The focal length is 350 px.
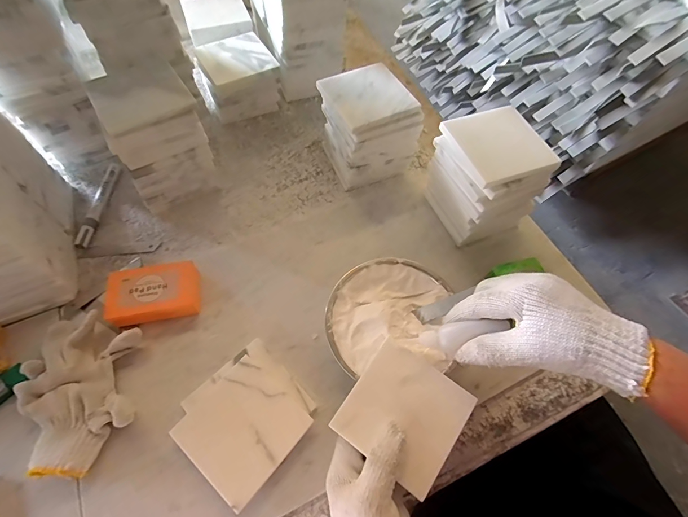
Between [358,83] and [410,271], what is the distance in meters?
0.259

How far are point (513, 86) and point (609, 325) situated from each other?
1.415m

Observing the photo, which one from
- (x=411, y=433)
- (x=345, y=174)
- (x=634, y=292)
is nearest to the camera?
(x=411, y=433)

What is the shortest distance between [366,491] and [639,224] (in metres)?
1.941

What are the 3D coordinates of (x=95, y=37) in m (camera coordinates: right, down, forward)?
(-0.297, -0.264, 0.420)

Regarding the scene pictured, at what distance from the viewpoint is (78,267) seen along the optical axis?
0.456 meters

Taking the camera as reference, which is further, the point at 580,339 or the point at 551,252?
the point at 551,252

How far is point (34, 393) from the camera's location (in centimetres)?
35.4

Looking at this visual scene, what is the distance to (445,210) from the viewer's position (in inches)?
18.69

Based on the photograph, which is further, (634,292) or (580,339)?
(634,292)

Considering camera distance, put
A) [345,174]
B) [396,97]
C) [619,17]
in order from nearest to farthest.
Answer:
[396,97]
[345,174]
[619,17]

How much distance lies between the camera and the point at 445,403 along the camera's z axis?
1.057 ft

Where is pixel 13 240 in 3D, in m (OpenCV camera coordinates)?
(-0.330, -0.018, 0.350)

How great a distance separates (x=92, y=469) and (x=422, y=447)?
1.041 ft

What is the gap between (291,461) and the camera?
1.143ft

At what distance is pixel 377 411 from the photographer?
31.9cm

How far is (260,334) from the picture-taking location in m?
0.407

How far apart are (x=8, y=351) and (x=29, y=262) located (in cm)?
11.0

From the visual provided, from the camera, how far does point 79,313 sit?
0.412 metres

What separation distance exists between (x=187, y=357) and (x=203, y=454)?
104 millimetres

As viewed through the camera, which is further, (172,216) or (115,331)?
(172,216)

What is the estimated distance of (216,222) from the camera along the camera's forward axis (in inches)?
19.50

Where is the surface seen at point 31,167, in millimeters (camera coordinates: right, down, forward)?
(-390, -114, 437)
